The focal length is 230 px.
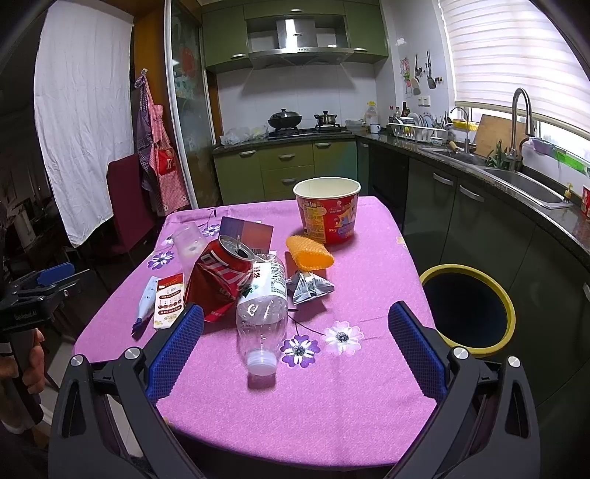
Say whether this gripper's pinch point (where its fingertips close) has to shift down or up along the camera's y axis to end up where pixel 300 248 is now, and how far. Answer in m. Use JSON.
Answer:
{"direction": "up", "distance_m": 0.029}

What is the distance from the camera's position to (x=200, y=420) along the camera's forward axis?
175 millimetres

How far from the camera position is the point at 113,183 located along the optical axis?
934mm

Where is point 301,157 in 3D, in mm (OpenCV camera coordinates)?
(67, -733, 1843)

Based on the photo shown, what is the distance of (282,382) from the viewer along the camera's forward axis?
8.63 inches

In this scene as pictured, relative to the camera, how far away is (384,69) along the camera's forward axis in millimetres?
1647

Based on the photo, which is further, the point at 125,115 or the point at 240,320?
the point at 125,115

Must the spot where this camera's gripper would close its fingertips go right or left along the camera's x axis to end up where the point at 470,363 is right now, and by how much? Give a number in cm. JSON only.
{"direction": "right", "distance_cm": 6.2}

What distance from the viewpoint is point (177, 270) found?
0.424 meters

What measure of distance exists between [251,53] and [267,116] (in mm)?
738

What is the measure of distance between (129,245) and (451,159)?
179.9 cm

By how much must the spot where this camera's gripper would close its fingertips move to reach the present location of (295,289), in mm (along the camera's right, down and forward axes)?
(2, 26, 177)

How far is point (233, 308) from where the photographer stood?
0.324 meters

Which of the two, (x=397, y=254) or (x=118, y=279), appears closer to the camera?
(x=397, y=254)

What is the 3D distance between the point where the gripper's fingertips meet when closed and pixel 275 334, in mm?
139

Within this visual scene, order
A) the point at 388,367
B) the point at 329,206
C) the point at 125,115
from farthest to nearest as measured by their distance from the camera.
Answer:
1. the point at 125,115
2. the point at 329,206
3. the point at 388,367

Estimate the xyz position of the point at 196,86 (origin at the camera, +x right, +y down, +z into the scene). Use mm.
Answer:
(-798, -1295, 1427)

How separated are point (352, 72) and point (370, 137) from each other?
1.085 metres

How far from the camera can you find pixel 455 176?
0.700 meters

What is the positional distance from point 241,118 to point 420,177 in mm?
1885

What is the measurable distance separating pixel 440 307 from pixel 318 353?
0.348 meters

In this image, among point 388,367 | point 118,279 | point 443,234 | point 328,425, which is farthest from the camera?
point 118,279

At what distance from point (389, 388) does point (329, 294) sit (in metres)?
0.169

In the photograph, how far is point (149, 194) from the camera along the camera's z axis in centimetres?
131.4

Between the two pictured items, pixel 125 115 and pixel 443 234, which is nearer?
pixel 443 234

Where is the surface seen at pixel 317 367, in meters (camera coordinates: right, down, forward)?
(0.028, 0.143, 0.231)

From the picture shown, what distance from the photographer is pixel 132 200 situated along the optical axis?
1144 mm
